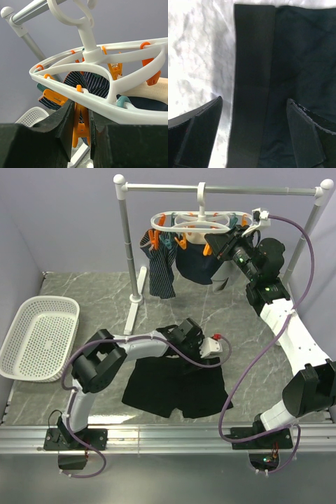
* **the underwear at 253,70 observed depth:** 5.7 inches
